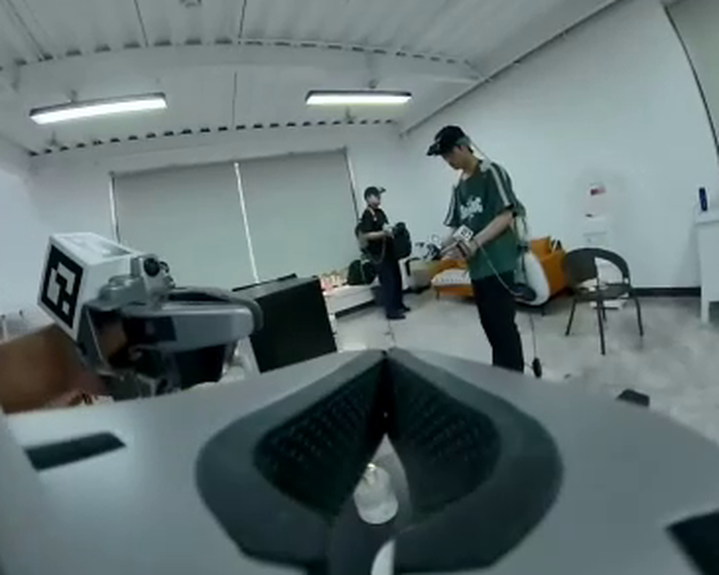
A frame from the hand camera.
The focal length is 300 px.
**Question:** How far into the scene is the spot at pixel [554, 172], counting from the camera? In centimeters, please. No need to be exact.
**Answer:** 248 centimeters from the camera.

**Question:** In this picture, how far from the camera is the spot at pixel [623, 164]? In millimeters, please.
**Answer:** 1861 millimeters from the camera.

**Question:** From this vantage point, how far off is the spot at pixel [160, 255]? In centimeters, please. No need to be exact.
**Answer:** Looks like 354 centimeters.

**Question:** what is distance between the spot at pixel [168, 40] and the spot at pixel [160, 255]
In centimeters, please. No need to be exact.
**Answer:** The distance is about 271 centimeters.

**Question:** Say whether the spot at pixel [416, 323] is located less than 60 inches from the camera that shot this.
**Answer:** Nope.

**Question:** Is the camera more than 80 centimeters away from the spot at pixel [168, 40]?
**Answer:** Yep.

